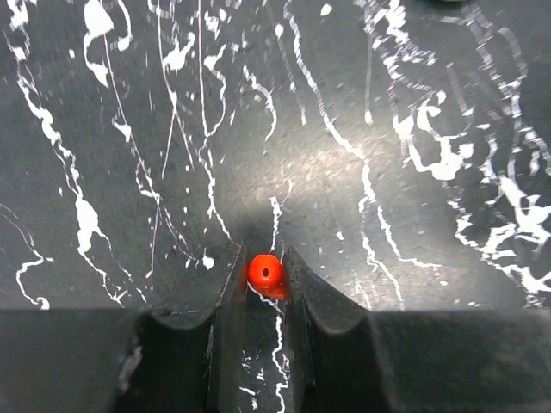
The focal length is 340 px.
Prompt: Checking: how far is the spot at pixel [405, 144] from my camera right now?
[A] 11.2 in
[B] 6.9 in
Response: B

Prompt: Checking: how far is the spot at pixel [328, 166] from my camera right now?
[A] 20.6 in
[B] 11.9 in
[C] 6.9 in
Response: C

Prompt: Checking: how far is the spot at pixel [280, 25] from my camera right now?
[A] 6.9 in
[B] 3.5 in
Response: A

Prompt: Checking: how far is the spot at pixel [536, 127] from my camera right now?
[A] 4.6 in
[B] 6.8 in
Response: B

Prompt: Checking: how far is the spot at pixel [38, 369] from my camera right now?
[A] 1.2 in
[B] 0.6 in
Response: A

